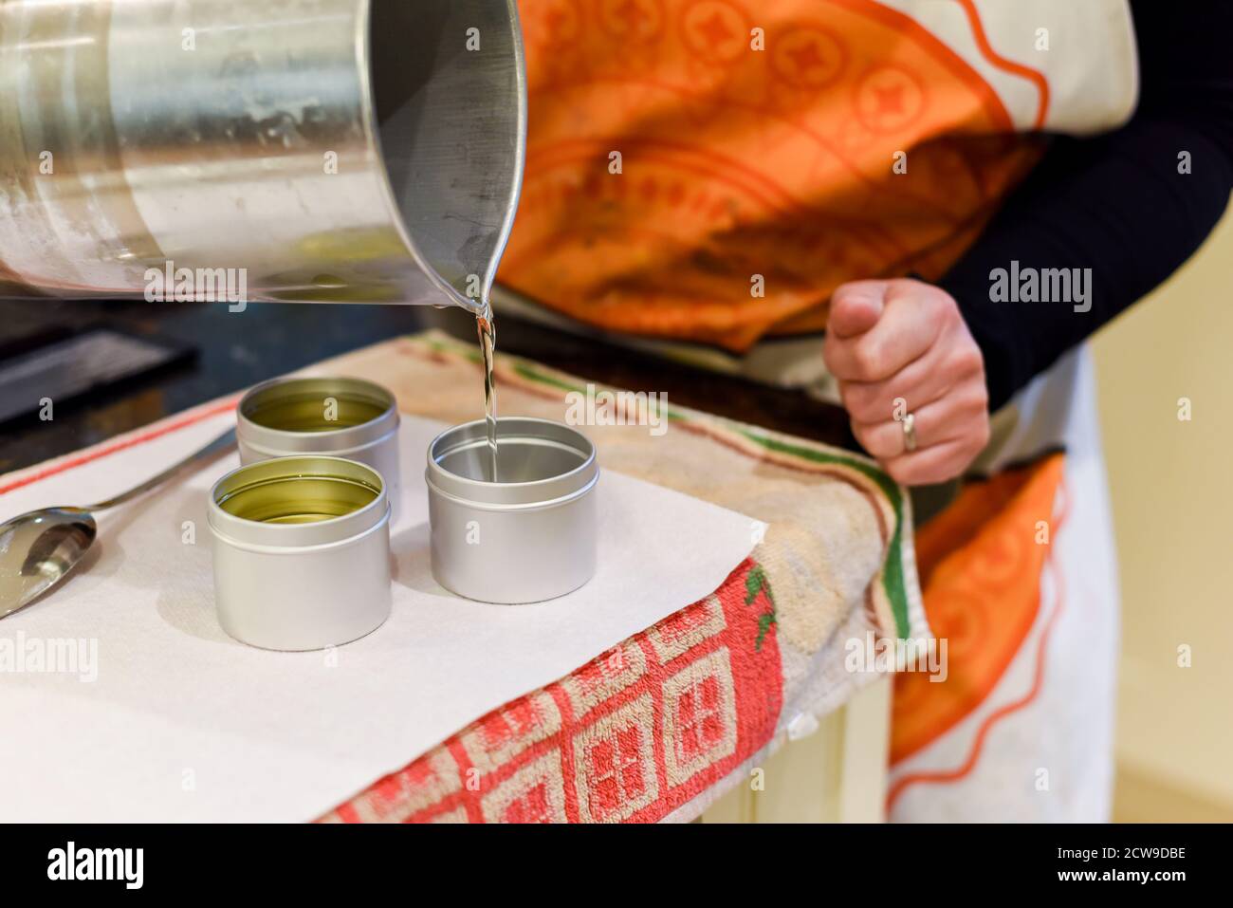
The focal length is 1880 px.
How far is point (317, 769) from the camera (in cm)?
60.8
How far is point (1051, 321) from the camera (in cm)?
87.0
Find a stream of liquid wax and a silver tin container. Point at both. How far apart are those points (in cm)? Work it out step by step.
Stream of liquid wax: at (488, 382), depth ≈ 71.8 cm
Silver tin container: at (300, 553), depth ≈ 65.0 cm
Difference in the image plane ≈ 8.6 cm
Depth difference = 71.8 - 65.0 = 6.8 cm
Straight-line distance = √(difference in the image plane² + depth difference²) = √(8.6² + 6.8²) = 11.0 cm
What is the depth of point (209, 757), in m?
0.611
